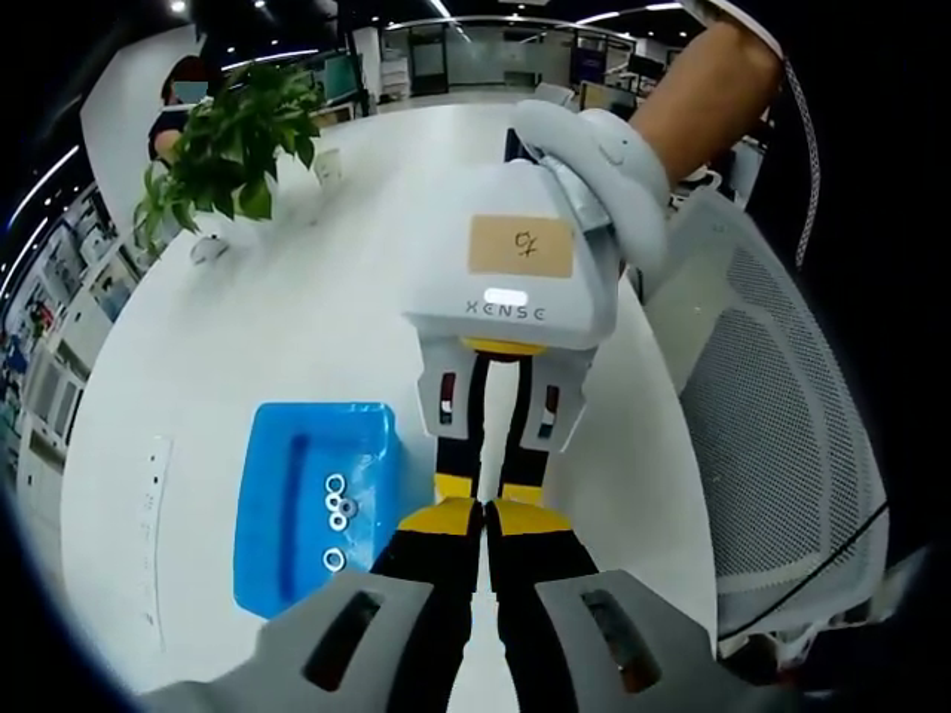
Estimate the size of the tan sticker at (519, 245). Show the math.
Physical size ≈ 2.5 cm
Edge pixels: (469, 243), (572, 249)
Size in the image = √((572 − 469)² + (249 − 243)²) = 103 px
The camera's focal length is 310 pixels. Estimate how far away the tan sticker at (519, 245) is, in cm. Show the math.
Depth = focal length × physical size ÷ size in the image = 310 × 2.5 ÷ 103 = 7.5 cm
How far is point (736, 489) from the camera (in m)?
0.204
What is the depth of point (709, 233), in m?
0.263
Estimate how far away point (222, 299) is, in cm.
36.9
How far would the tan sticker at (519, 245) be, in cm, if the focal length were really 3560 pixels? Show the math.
Depth = focal length × physical size ÷ size in the image = 3560 × 2.5 ÷ 103 = 86.4 cm
